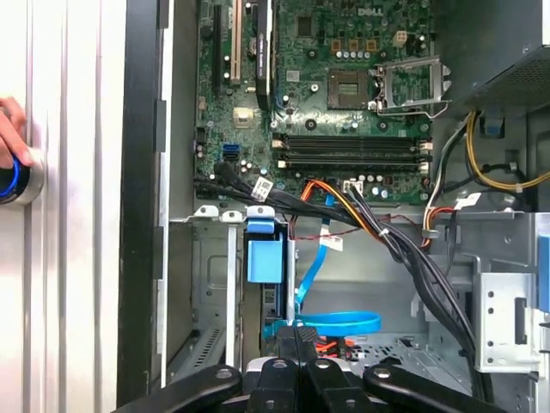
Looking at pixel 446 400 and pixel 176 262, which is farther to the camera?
pixel 176 262

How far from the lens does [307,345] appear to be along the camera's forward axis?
0.143 metres

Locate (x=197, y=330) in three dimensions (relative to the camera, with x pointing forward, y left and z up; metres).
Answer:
(0.365, 0.081, -0.129)

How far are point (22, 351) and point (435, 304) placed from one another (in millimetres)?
424

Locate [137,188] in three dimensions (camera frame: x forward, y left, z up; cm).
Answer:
(19.8, 7.9, 1.3)

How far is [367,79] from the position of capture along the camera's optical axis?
0.353 m

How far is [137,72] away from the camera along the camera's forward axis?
0.199 meters

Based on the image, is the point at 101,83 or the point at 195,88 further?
the point at 101,83

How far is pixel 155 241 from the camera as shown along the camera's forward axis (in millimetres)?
202

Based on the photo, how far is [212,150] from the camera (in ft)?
1.165

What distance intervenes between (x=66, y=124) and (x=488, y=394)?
46.1cm

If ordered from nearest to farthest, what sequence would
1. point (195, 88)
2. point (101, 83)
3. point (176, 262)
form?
point (176, 262), point (195, 88), point (101, 83)

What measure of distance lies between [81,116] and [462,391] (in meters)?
0.453

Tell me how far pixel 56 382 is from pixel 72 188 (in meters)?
0.215

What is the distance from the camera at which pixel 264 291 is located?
21.7cm

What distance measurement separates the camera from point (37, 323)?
374 millimetres

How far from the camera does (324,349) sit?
221mm
